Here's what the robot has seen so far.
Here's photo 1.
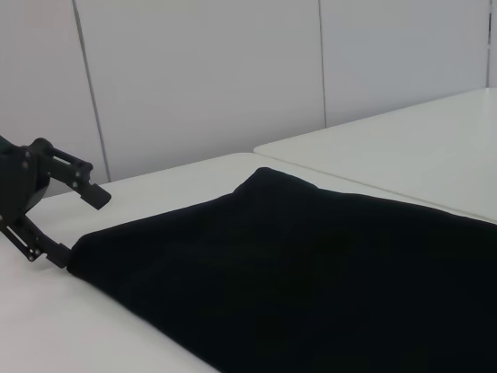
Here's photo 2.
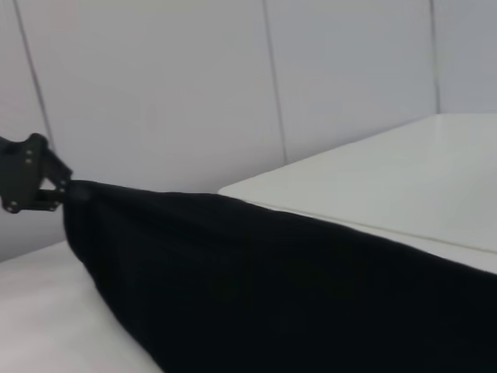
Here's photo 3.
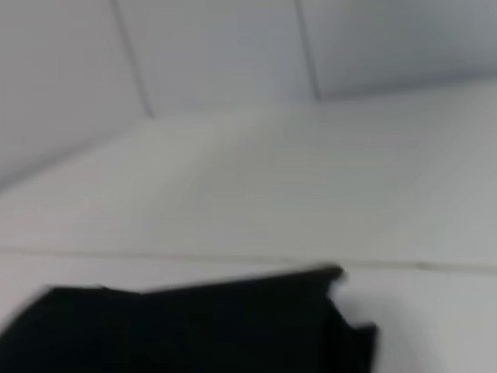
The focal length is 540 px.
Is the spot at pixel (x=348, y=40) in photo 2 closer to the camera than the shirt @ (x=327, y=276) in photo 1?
no
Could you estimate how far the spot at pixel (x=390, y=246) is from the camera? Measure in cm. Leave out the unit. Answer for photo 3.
42.2
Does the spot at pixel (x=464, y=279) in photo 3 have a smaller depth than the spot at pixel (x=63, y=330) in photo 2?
yes
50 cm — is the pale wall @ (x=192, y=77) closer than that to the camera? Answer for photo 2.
no
